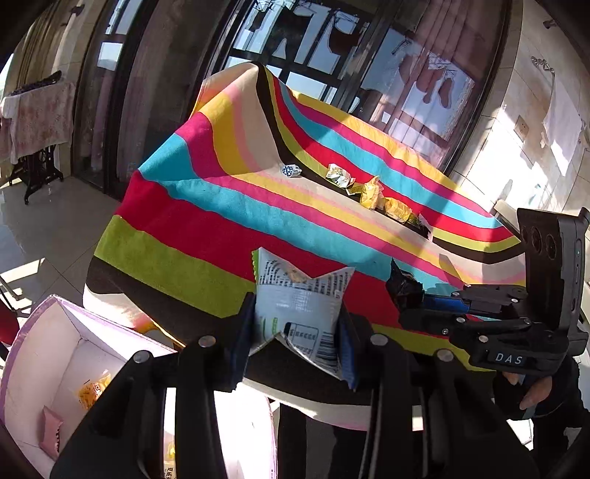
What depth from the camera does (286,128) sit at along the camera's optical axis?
1.455 feet

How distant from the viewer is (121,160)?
107.7cm

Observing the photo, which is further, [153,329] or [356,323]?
[153,329]

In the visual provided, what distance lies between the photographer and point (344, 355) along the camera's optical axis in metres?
0.082

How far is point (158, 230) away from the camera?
17.0cm

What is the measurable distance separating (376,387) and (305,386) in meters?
0.094

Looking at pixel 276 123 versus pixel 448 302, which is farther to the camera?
pixel 276 123

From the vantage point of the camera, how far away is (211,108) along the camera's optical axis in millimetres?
242

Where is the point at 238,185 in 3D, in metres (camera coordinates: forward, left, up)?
(0.297, 0.076, 0.078)

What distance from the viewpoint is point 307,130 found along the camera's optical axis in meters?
0.516

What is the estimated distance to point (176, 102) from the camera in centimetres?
92.9

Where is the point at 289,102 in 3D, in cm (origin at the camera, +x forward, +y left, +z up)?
(49.2, 1.1, 35.1)

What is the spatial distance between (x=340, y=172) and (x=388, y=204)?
12.6 cm

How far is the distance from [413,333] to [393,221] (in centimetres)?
31.1

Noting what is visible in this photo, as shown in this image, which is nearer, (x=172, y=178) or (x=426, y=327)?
(x=426, y=327)

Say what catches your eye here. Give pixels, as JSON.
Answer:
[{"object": "white box", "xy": [37, 354]}]

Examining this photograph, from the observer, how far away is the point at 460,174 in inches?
27.86

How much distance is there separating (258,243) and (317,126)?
44.8 centimetres
